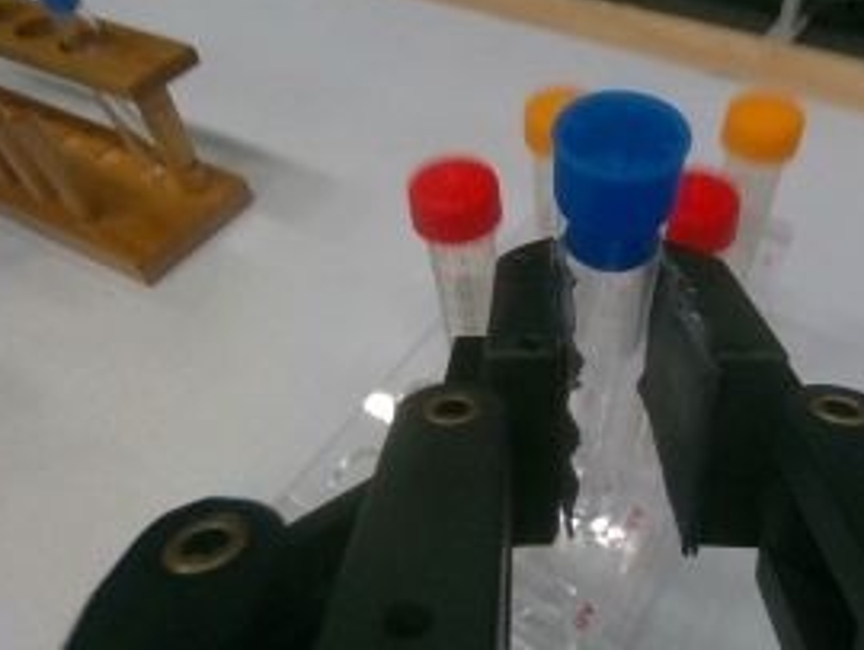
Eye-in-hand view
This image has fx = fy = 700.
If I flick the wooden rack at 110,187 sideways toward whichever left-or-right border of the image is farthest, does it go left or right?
Right.

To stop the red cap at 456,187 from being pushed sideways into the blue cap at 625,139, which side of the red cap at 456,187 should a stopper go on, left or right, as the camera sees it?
Right.

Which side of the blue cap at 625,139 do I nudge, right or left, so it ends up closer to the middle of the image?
Right.

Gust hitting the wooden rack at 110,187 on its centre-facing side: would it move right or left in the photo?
Left.

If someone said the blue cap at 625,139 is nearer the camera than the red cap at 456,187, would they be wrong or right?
Right.

